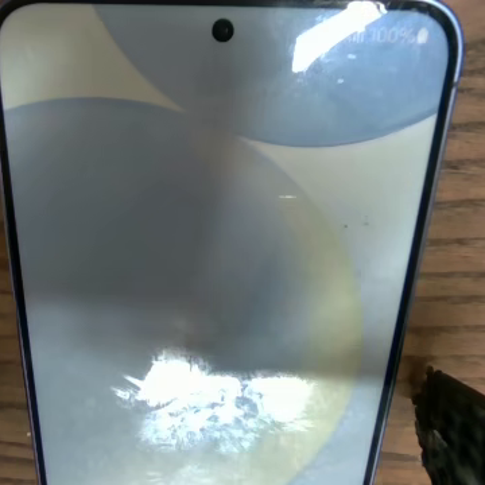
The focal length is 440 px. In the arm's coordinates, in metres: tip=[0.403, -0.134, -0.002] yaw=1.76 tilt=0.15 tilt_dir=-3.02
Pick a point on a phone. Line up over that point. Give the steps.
Phone: at (220, 128)
Where the gripper would land: (185, 397)
Offset right in the picture ≈ 0.006 m
Offset up in the picture ≈ 0.057 m
Picture right, in the arm's axes = (cos(yaw), sin(yaw)) = (cos(1.76), sin(1.76)) = (-0.188, 0.982)
Picture up, in the arm's axes = (-sin(yaw), cos(yaw)) = (-0.982, -0.188)
Move = offset right × picture right + offset up × picture up = 0.006 × (-0.188, 0.982) + 0.057 × (-0.982, -0.188) = (-0.057, -0.005) m
New position = tip + move = (0.403, -0.134) + (-0.057, -0.005) = (0.346, -0.139) m
Length of the move = √((-0.057)² + (-0.005)²) = 0.057 m
Already lined up (within 0.02 m)? 0.057 ≥ 0.02, so no
